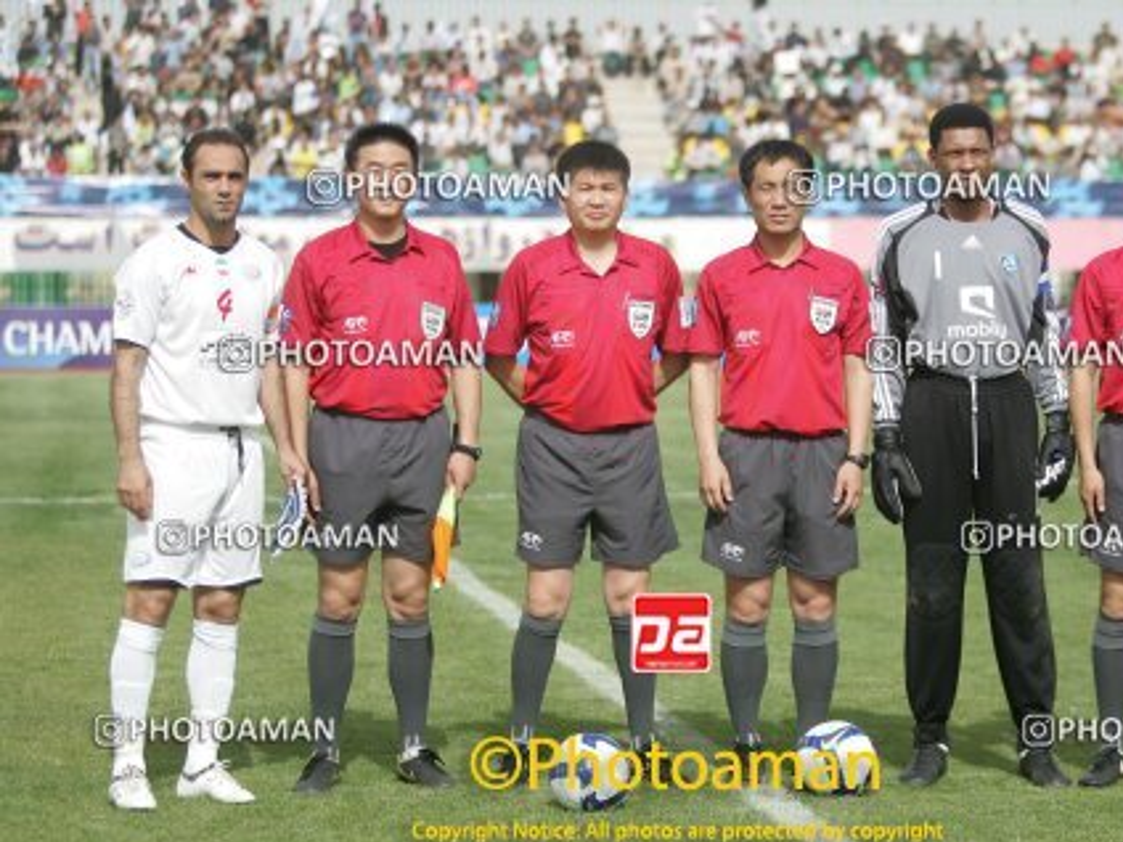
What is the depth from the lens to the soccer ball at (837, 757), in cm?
775.0
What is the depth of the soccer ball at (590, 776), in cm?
748.8
